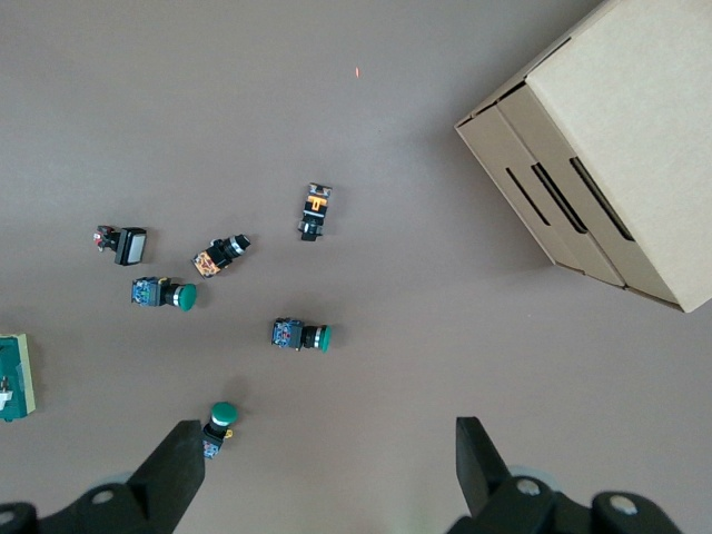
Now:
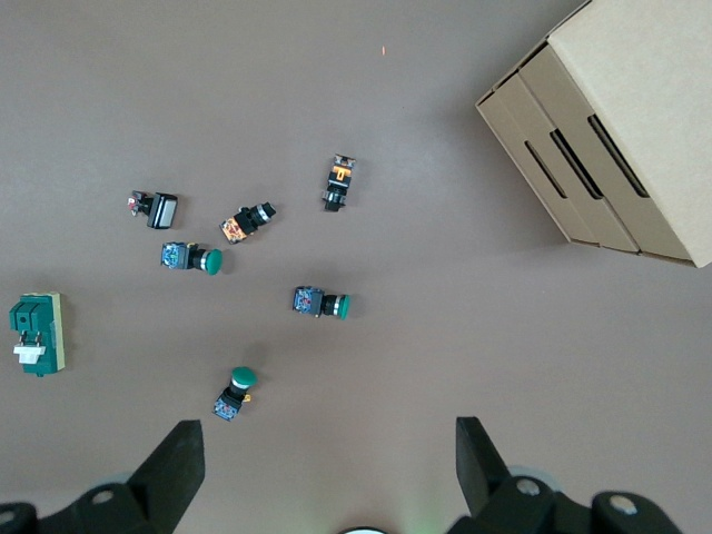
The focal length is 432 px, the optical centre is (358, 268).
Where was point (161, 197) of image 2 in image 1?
[129, 232]
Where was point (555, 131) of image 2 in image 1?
[537, 165]
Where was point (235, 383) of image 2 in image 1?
[215, 420]
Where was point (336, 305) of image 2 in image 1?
[317, 337]
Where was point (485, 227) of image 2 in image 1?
[468, 252]
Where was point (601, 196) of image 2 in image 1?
[585, 230]
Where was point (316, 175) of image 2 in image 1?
[291, 203]
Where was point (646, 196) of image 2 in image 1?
[632, 239]
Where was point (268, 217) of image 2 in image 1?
[242, 250]
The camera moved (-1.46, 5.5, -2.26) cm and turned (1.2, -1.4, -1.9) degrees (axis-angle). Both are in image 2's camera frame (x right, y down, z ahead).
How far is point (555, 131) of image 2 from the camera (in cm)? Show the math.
Same point in image 1: (537, 165)
Lens distortion: small
Without the rotation = (537, 165) rotated by (-1.2, 1.4, 1.9) degrees = (552, 180)
Parallax in y = 180 - 131 = 49 px
Pixels from centre = 180 - 268 = -88 px
Depth = (focal length * move down - pixels from centre * move ahead) / parallax = (432 * 5.5 - (-88) * (-2.26)) / 49 = (2376 - 198.88) / 49 = 2177.12 / 49 = 44.4 cm
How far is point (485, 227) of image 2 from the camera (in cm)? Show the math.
Same point in image 1: (468, 252)
Lens distortion: small
Without the rotation = (468, 252) rotated by (-1.2, 1.4, 1.9) degrees = (480, 265)
Parallax in y = 265 - 227 = 38 px
Pixels from centre = 265 - 268 = -3 px
Depth = (focal length * move down - pixels from centre * move ahead) / parallax = (432 * 5.5 - (-3) * (-2.26)) / 38 = (2376 - 6.78) / 38 = 2369.22 / 38 = 62.3 cm
